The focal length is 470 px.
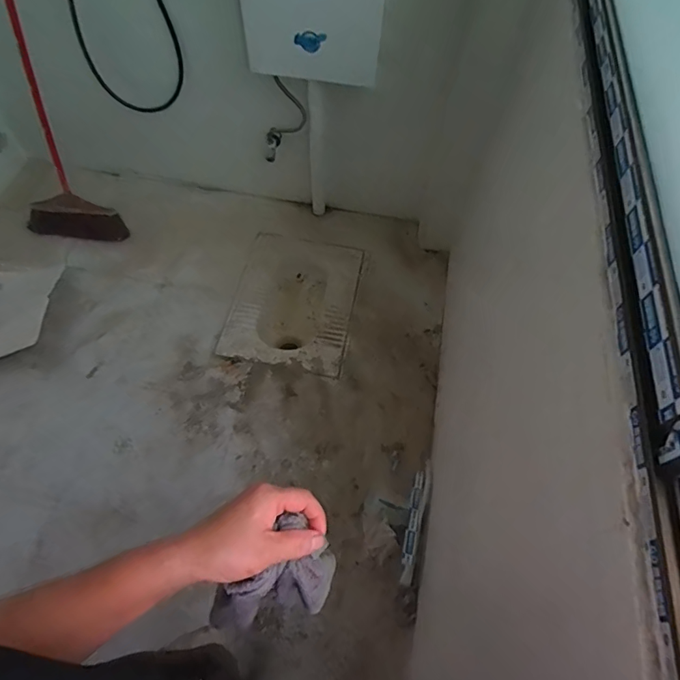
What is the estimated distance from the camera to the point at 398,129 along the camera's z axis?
5.121 feet

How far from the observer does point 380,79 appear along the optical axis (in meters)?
1.389

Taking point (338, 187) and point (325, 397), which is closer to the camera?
point (325, 397)

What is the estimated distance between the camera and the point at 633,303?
0.481 meters

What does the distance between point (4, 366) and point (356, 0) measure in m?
1.514

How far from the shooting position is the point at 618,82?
2.070 ft

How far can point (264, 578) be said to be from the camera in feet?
1.244

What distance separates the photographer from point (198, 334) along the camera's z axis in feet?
5.084

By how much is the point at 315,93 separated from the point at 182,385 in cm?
98.7

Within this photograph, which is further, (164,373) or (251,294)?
(251,294)

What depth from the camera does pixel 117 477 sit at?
1288 mm

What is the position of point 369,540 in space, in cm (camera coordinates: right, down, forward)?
(7.7, 52.7, 123.3)

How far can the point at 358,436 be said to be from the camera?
138.7cm

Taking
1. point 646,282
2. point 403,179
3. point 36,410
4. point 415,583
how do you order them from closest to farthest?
point 646,282, point 415,583, point 36,410, point 403,179

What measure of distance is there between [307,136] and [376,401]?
0.908 meters

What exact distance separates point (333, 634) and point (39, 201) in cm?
165.3

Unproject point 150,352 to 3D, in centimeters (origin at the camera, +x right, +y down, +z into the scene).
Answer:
(-62.1, 4.0, 153.1)

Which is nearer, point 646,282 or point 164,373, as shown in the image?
point 646,282

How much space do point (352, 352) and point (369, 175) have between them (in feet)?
2.167

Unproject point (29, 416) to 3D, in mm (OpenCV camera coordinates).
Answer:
(-900, 222, 1347)

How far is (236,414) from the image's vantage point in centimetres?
140.9

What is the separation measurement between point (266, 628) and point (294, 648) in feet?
0.279

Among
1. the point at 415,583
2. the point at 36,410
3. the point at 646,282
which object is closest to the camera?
the point at 646,282
